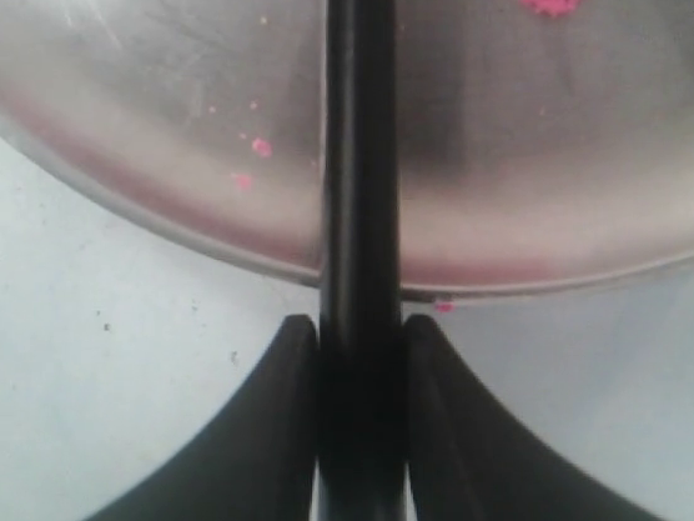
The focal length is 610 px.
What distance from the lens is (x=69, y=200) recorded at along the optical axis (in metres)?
0.135

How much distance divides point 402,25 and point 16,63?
0.074 metres

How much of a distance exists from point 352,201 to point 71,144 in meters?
0.057

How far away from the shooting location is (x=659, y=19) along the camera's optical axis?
111 mm

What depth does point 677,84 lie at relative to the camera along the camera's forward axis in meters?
0.113

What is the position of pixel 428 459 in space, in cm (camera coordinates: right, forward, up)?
(1.0, 7.4, -2.3)

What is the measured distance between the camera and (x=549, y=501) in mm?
64

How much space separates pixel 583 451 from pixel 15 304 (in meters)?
0.132

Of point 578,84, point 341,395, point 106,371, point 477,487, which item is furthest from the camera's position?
point 106,371

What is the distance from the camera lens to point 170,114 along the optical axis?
0.120 meters

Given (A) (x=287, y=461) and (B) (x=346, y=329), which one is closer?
(A) (x=287, y=461)

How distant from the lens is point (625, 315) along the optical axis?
0.131m

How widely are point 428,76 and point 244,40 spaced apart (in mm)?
36

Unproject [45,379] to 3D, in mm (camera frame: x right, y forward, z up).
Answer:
(-70, 146, -27)

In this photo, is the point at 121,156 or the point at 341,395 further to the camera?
the point at 121,156

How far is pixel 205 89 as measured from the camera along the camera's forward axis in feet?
0.392

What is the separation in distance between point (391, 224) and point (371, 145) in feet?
0.047

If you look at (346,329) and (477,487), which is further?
(346,329)

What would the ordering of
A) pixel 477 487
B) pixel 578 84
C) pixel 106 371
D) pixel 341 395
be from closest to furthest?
1. pixel 477 487
2. pixel 341 395
3. pixel 578 84
4. pixel 106 371

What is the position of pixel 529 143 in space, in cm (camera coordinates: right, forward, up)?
(3.5, 11.8, 2.3)

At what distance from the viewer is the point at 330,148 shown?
110 mm

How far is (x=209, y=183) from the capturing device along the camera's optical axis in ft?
0.396

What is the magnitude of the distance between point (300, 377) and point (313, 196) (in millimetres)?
40
